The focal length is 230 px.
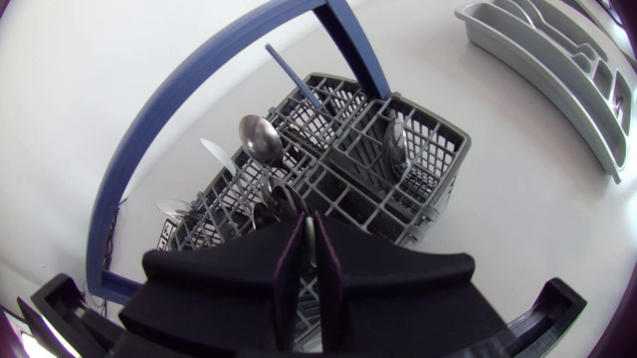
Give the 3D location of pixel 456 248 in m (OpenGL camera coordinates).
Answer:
(0.141, -0.082, -0.172)

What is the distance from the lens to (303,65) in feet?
1.415

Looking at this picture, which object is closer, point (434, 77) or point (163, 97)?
point (163, 97)

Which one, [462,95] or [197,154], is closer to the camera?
[462,95]

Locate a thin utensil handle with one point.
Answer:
(310,250)

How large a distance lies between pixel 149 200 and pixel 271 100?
41.7 centimetres

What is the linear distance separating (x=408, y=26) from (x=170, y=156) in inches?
25.27

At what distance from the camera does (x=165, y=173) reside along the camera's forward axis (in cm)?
49.8

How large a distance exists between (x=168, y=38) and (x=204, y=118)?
0.744 ft

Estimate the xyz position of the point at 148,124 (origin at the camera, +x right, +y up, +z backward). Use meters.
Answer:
(-0.058, 0.014, -0.066)

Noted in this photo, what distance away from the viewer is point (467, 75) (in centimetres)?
24.9

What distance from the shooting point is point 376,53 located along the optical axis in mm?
352

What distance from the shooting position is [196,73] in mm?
68

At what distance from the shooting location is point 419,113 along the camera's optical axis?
4.94 inches

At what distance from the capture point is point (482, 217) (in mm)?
171

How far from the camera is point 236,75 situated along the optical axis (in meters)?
0.515

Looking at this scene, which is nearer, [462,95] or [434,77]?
[462,95]

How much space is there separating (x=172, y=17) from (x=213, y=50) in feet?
1.541
